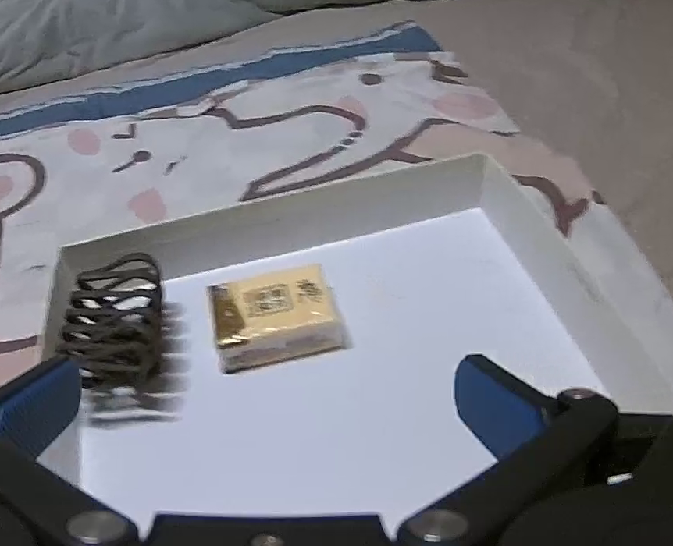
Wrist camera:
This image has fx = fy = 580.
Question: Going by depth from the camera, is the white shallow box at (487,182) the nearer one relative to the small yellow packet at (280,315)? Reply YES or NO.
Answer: NO

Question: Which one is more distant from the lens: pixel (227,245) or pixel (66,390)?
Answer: pixel (227,245)

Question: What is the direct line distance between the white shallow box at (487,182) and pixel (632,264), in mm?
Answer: 125mm

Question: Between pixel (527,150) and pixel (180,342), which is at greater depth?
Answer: pixel (527,150)

